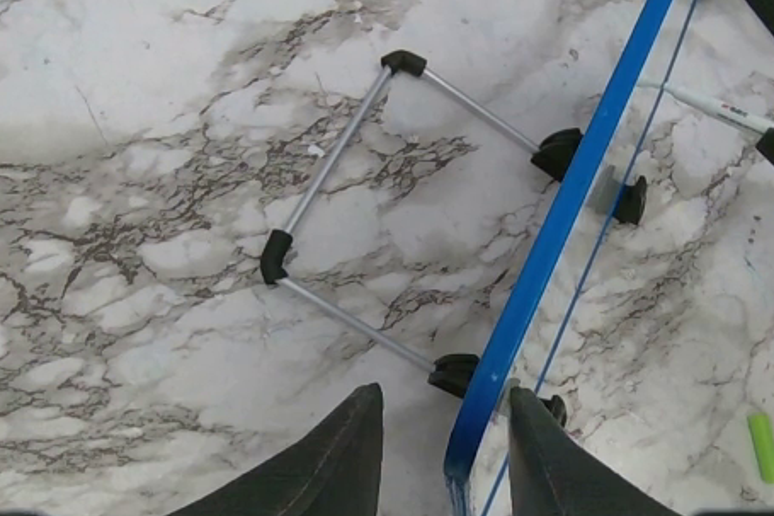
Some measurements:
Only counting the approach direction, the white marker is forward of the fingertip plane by 21.7 centimetres.
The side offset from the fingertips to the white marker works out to 15.7 centimetres right.
